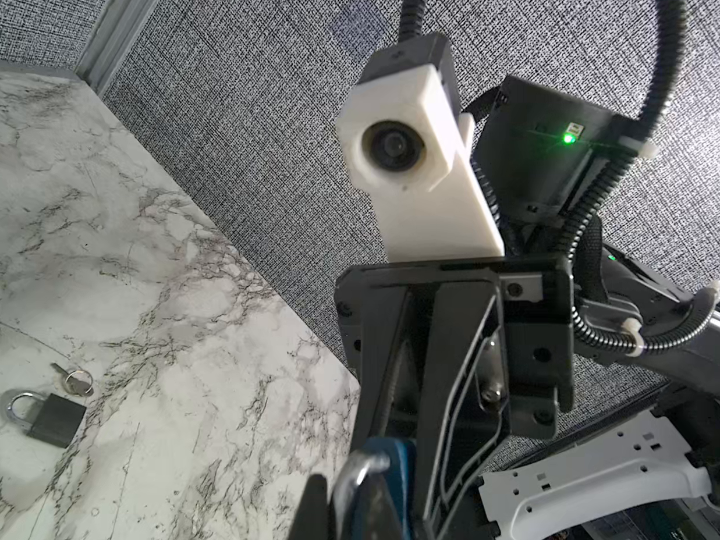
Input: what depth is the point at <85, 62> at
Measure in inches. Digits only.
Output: 23.9
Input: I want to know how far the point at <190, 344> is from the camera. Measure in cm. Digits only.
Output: 44.0
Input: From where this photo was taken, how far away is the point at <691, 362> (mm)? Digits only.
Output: 289
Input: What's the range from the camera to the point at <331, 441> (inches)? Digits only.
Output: 20.8
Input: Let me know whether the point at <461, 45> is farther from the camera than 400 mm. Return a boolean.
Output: True
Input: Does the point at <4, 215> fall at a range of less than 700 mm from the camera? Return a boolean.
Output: True
